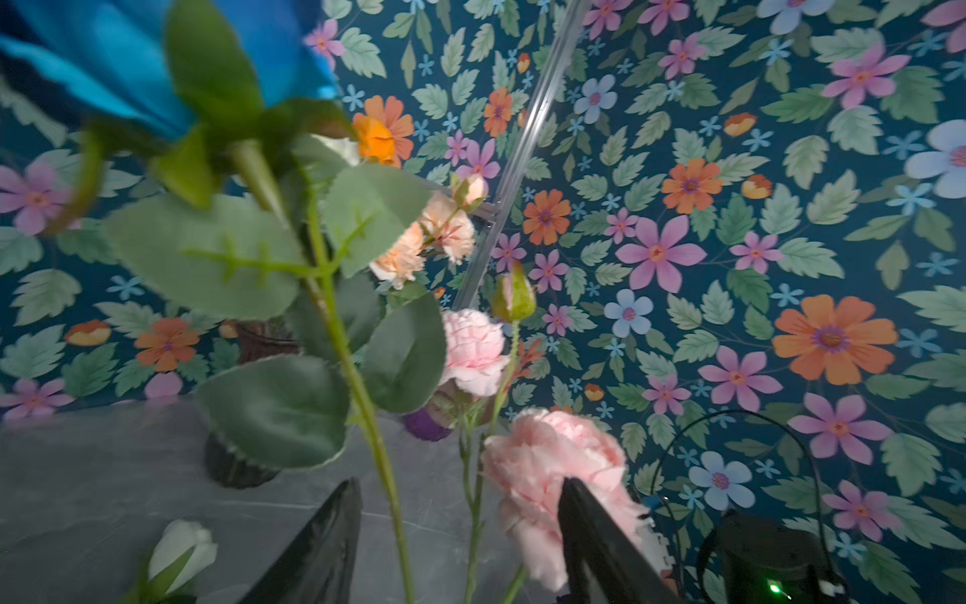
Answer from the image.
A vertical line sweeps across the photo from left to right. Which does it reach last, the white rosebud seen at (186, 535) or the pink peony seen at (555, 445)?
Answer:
the pink peony
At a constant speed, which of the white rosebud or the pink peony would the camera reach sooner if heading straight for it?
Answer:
the pink peony
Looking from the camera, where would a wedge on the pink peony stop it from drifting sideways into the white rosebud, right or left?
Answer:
left
